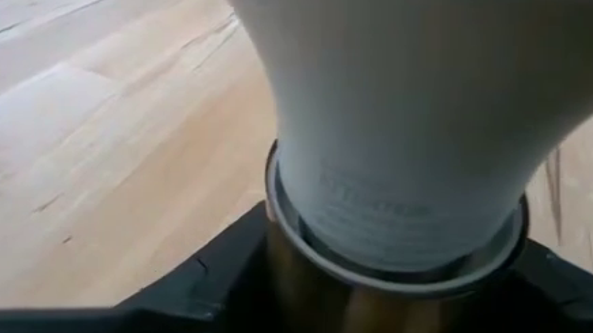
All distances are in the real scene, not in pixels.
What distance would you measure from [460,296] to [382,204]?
22 millimetres

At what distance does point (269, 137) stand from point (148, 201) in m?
0.058

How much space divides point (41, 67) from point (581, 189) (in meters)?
0.266

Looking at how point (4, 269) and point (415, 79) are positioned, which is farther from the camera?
point (4, 269)

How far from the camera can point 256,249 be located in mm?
78

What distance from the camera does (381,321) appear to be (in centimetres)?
6.9

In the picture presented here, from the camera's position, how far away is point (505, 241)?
0.225ft

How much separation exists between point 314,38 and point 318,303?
0.148 feet

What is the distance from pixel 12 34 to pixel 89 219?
6.56 inches

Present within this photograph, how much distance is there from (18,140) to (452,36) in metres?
0.201

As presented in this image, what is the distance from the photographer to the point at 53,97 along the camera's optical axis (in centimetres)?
21.5

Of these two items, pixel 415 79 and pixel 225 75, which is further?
pixel 225 75

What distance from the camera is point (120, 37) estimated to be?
263 mm

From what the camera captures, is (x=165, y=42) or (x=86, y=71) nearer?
(x=86, y=71)

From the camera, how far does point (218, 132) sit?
19.8 cm

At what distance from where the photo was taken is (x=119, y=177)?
17.6 cm

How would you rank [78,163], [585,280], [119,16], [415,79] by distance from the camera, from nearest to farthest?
[415,79]
[585,280]
[78,163]
[119,16]

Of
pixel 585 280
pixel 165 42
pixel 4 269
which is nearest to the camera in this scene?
pixel 585 280

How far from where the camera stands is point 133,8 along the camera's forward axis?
0.293 metres

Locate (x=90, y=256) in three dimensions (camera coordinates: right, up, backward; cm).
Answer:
(-6.7, -2.9, -14.8)

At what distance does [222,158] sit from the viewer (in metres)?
0.185

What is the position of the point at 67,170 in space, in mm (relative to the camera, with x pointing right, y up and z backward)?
(-90, -1, -178)

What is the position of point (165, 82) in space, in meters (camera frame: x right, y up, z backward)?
(-0.067, 0.043, -0.227)
